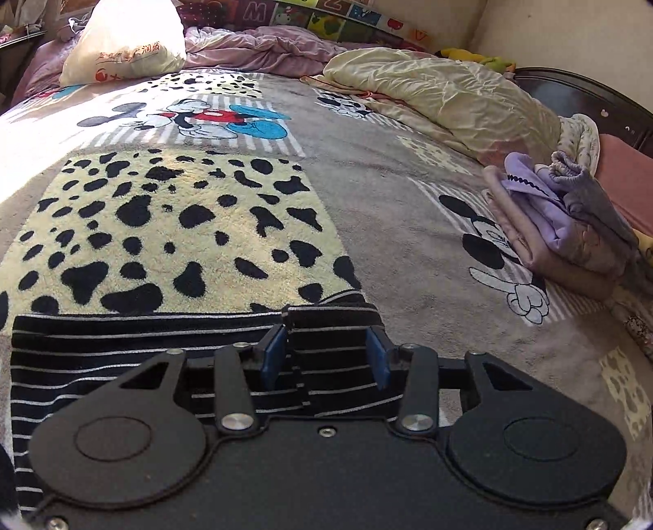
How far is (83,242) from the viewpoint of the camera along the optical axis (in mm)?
181

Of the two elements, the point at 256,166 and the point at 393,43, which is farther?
the point at 393,43

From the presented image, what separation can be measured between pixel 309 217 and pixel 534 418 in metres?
0.251

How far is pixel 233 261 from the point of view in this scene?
0.213 meters

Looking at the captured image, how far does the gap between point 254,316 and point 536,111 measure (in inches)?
41.98

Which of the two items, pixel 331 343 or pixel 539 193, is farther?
pixel 539 193

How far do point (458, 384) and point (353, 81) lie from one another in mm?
947

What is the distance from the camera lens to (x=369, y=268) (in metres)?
0.257

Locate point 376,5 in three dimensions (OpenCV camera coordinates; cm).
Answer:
(24.8, -130.5, 111.0)

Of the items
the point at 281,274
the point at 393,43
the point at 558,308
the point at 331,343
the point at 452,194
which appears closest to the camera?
the point at 331,343

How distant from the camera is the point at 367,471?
0.048 m

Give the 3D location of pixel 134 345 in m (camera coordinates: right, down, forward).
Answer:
(-0.105, 0.045, 0.136)

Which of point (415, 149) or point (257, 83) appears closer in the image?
point (415, 149)

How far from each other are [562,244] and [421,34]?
5.111 feet

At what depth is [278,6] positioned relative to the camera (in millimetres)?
1009

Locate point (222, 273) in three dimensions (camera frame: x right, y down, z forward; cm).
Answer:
(-7.3, 0.7, 20.2)

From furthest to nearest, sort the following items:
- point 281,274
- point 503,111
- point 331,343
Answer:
point 503,111
point 281,274
point 331,343

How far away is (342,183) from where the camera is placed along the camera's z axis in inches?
14.24

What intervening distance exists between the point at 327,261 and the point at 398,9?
64.50 inches

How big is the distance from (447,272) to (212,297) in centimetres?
22.2

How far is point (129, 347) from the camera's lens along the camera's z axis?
134 mm

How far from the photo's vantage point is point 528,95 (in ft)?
2.479

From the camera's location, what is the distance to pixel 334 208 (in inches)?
12.27
